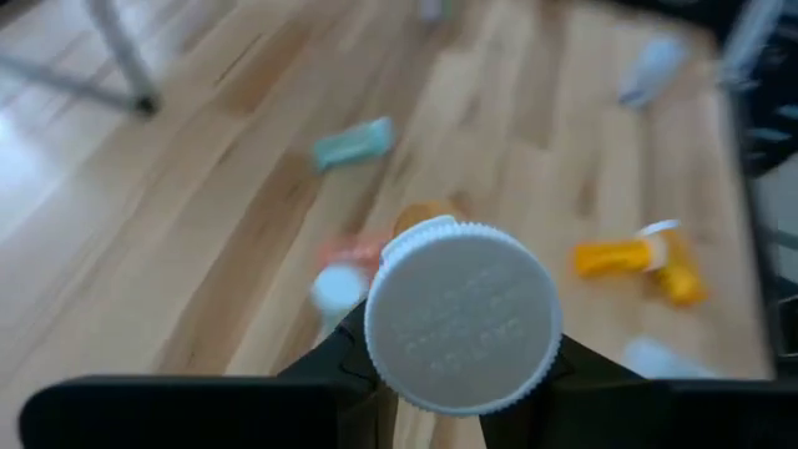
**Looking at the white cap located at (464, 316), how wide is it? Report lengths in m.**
About 0.028 meters.

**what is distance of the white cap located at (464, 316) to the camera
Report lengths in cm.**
About 5.7 centimeters.

